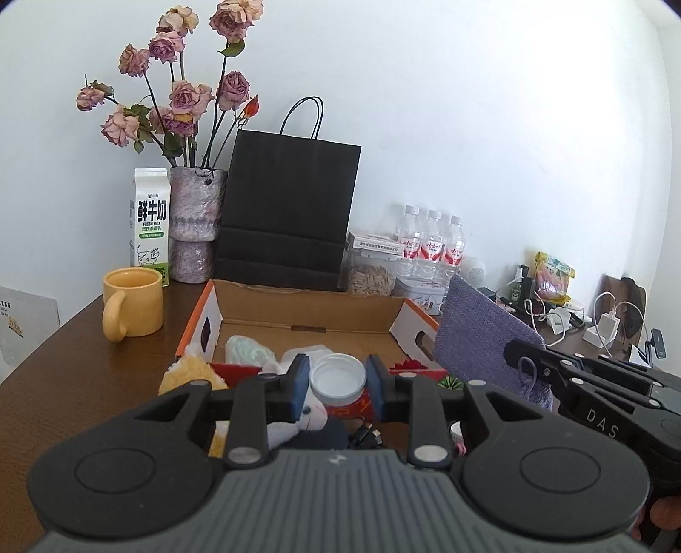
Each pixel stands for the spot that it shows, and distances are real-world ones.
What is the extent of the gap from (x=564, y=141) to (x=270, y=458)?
113.2 cm

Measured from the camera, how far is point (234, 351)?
319 millimetres

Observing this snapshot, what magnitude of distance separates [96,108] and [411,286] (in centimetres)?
91.6

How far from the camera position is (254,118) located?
0.636m

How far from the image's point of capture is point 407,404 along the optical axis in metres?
0.095

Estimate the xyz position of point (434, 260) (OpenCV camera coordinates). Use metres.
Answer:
(0.234, -0.058, 0.752)

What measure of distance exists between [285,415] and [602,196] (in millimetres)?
1289

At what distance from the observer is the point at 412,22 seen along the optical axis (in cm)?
60.1

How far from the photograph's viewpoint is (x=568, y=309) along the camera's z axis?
87.4 centimetres

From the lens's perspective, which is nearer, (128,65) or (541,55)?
(128,65)

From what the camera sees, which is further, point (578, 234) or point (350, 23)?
point (578, 234)

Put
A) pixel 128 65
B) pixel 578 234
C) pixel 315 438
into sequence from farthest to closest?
pixel 578 234, pixel 128 65, pixel 315 438

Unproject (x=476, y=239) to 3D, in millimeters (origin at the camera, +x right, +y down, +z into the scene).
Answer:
(378, -124, 809)

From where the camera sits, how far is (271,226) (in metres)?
0.615

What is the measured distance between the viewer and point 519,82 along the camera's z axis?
2.242 feet

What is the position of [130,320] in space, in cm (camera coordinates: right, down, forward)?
(-29.0, 5.1, 37.1)

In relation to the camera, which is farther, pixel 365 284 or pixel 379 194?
pixel 379 194

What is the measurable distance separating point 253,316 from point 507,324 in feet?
1.274

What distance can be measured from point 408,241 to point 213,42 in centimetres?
69.2

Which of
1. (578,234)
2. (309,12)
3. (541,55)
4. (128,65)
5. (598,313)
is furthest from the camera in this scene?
(598,313)

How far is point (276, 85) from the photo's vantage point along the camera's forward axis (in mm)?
619

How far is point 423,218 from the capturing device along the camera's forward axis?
747 millimetres

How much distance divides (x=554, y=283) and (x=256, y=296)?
90.3cm
